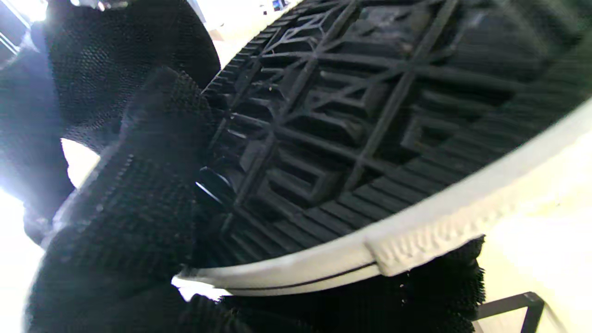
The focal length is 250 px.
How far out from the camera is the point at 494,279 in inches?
12.61

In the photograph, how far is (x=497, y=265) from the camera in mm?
308

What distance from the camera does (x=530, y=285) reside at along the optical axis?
0.869 ft

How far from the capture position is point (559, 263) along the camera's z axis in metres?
0.228

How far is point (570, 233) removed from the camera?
21.1 cm

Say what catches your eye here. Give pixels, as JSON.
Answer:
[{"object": "black tread", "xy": [351, 116]}]

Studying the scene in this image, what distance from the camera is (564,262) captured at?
0.222 meters

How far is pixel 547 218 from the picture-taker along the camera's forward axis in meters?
0.230

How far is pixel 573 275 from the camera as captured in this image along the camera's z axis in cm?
21.7
